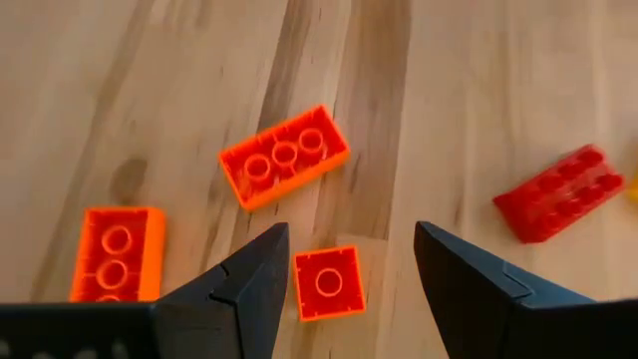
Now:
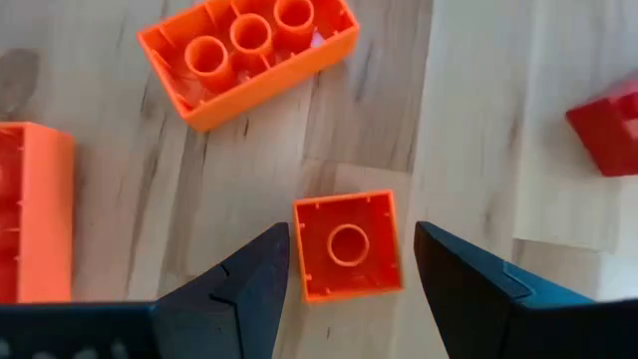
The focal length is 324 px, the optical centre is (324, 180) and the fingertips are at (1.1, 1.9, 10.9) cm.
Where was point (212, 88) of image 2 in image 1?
[259, 186]
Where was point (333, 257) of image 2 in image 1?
[319, 291]
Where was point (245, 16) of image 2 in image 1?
[281, 142]
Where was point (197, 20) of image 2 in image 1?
[252, 145]
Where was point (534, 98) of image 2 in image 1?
[470, 190]
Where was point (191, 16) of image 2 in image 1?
[249, 143]
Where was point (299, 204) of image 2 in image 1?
[297, 256]
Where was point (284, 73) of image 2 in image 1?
[304, 177]
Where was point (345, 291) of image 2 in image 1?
[327, 314]
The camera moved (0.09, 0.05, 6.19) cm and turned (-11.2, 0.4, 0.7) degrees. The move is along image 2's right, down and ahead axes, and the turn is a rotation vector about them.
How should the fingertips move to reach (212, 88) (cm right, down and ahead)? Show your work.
In image 1: (259, 186)
Lens distortion: small
With the camera's turn undone = (259, 186) rotated by (11.2, -0.4, -0.7) degrees = (255, 123)
Disparity in x = 255 - 212 = 43 px
Pixels from centre = 255 - 324 = -69 px
Depth = (focal length × move right - pixels from centre × move ahead) / disparity = (324 × 0.09 - (-69) × 6.19) / 43 = (29.16 - (-427.11)) / 43 = 456.27 / 43 = 10.6 cm
Right of the camera = (x - centre x) × depth / focal length = (212 - 324) × 10.6 / 324 = -3.7 cm
Down from the camera = (y - centre y) × depth / focal length = (88 - 180) × 10.6 / 324 = -3.0 cm
Offset = (right, down, depth) - fingertips = (-3.7, -3.0, 10.6) - (1.1, 1.9, 10.9) = (-4.8, -4.9, -0.3) cm
Is that point where the fingertips would close? no
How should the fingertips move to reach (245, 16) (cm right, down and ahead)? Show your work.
In image 1: (281, 142)
Lens distortion: small
With the camera's turn undone = (281, 142) rotated by (11.2, -0.4, -0.7) degrees = (276, 76)
Disparity in y = 76 - 16 = 60 px
Pixels from centre = 76 - 180 = -104 px
Depth = (focal length × move down - pixels from centre × move ahead) / disparity = (324 × 0.05 - (-104) × 6.19) / 60 = (16.2 - (-643.76)) / 60 = 659.96 / 60 = 11.0 cm
Right of the camera = (x - centre x) × depth / focal length = (245 - 324) × 11.0 / 324 = -2.7 cm
Down from the camera = (y - centre y) × depth / focal length = (16 - 180) × 11.0 / 324 = -5.6 cm
Offset = (right, down, depth) - fingertips = (-2.7, -5.6, 11.0) - (1.1, 1.9, 10.9) = (-3.8, -7.5, 0.1) cm
Is that point where the fingertips would close? no
